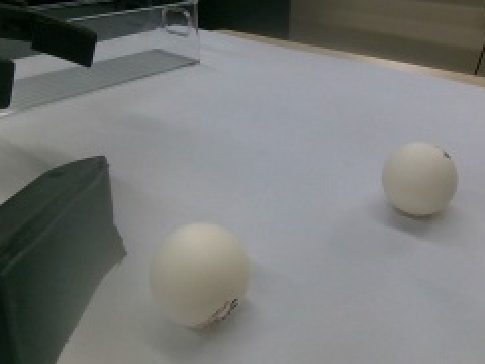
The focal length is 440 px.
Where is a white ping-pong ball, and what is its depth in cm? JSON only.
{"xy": [199, 265], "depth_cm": 15.8}
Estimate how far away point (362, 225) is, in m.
0.23
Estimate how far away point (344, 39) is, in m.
1.82
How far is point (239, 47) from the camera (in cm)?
58.1
